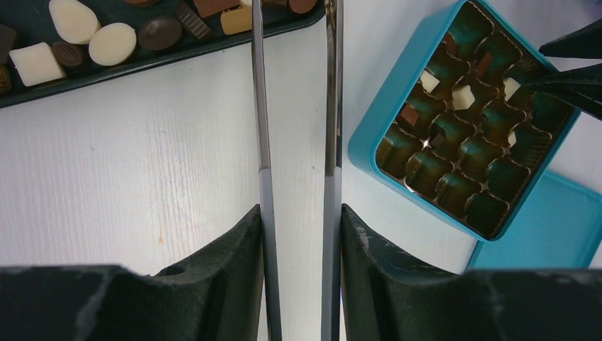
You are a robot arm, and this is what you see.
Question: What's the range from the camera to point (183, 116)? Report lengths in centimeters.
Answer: 28.3

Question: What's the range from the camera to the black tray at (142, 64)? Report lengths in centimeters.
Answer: 24.6

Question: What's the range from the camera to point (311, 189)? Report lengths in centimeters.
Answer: 32.3

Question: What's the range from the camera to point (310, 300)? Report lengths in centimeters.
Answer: 34.5

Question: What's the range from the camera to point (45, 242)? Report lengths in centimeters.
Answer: 27.5

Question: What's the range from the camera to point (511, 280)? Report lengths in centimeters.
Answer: 3.4

